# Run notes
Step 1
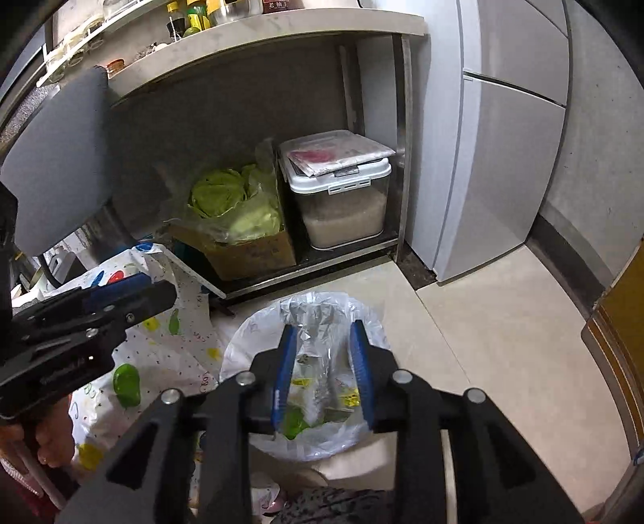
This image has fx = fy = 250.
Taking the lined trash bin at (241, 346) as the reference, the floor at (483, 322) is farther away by 0.215 meters.
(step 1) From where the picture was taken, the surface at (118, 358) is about 0.180 meters away.
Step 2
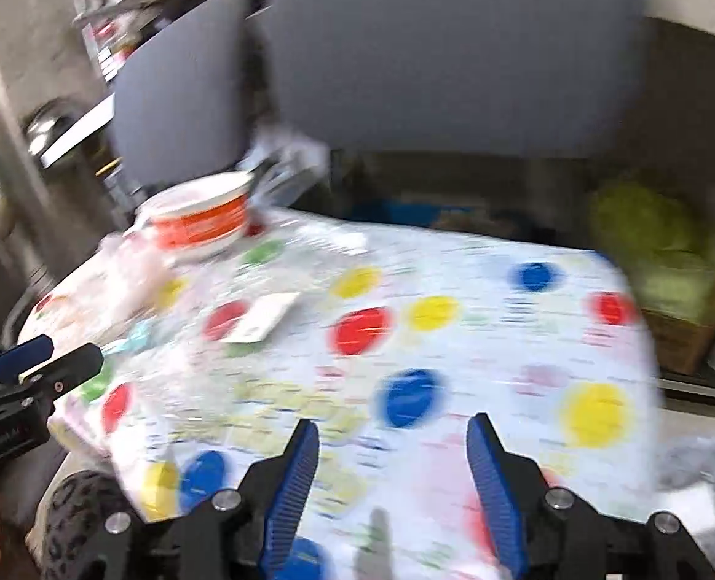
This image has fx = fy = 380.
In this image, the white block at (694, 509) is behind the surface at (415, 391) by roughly 0.048 meters.
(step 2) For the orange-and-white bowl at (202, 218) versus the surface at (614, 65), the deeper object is the orange-and-white bowl at (202, 218).
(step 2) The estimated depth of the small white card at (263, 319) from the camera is 0.311 meters.
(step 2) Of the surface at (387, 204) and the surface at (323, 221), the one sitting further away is the surface at (387, 204).
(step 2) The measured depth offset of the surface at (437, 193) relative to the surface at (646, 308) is 0.505 meters.
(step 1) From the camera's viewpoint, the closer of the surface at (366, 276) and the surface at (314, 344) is the surface at (314, 344).
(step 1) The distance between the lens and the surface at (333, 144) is 0.651 meters.
